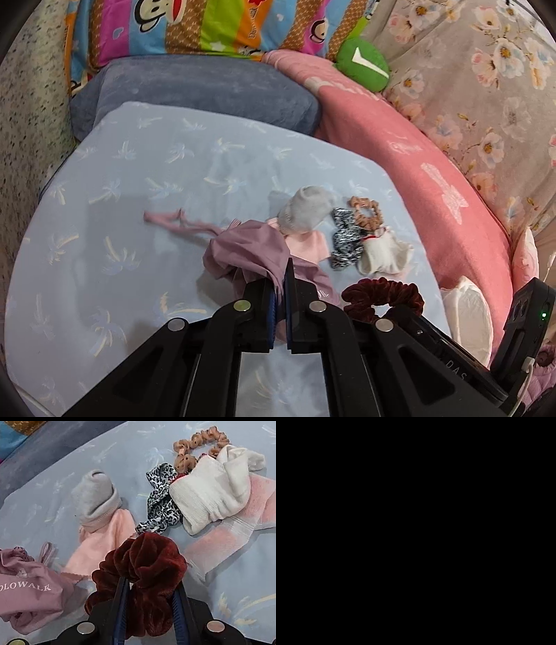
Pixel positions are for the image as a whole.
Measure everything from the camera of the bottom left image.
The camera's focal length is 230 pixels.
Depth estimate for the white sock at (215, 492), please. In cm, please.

18.0 cm

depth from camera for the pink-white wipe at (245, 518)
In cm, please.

16.9 cm

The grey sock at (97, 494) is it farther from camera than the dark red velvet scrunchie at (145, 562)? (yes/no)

yes

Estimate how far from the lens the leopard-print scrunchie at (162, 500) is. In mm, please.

229 mm

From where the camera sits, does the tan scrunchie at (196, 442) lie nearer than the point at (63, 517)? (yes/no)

yes

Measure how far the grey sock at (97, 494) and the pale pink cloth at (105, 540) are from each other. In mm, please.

48 mm

